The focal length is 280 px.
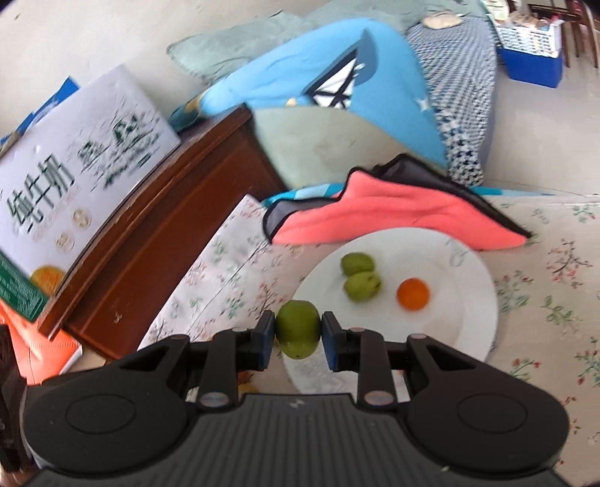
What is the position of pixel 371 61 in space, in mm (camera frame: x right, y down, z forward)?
(87, -220, 259)

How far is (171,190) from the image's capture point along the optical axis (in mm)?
386

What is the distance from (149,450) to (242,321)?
0.302 m

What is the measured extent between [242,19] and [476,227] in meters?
1.053

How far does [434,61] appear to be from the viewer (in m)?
0.562

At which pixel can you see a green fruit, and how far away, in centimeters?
[298, 330], 12.9 centimeters

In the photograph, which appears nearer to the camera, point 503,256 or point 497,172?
point 503,256

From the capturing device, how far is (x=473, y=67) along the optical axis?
55.8 centimetres

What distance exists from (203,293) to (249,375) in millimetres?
175

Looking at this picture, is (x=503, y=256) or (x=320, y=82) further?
(x=320, y=82)

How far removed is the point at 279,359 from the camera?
0.271 m

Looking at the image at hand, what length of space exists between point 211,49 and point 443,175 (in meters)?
0.713

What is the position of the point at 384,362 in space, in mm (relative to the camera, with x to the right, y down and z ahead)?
(26, 32, 73)

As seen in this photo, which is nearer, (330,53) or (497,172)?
(330,53)

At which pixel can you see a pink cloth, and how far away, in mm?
(394, 214), 308 mm

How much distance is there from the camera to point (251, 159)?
1.585 feet

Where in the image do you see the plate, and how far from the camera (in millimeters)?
(465, 285), 214 millimeters

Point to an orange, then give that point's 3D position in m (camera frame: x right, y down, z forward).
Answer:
(413, 294), at (0.100, 0.036, 0.221)

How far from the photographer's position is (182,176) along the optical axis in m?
0.379

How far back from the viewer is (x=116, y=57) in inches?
20.88

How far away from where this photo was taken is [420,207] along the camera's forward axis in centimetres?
29.1
